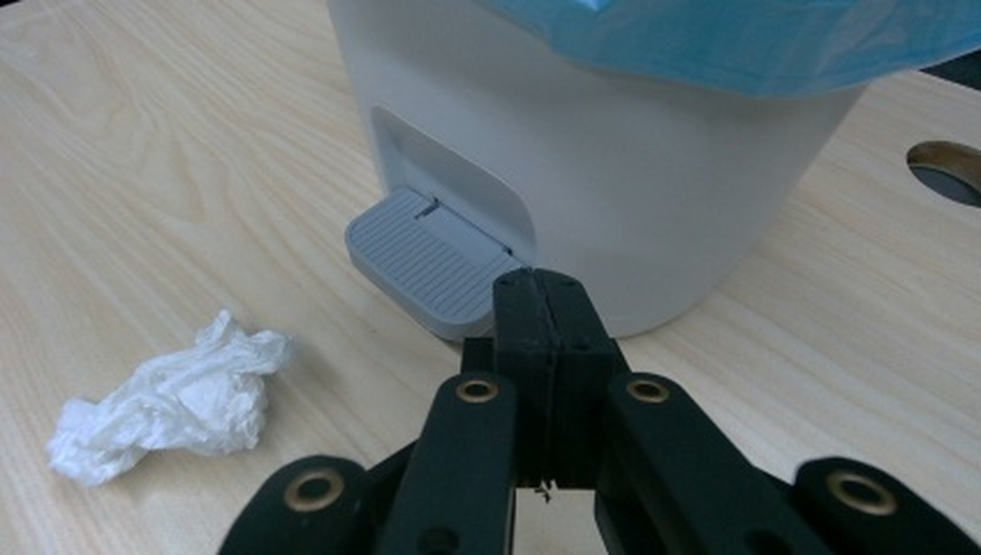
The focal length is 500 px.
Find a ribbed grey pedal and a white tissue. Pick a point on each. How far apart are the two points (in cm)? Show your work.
Ribbed grey pedal: at (424, 255), depth: about 18.1 cm
White tissue: at (188, 403), depth: about 16.2 cm
Difference across the image: about 8.9 cm
Depth difference = 18.1 - 16.2 = 1.9 cm
Total distance = sqrt(difference across the image^2 + depth difference^2) = sqrt(8.9^2 + 1.9^2) = 9.1 cm
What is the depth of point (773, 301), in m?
0.20
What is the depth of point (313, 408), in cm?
18.0
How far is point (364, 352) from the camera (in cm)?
19.3
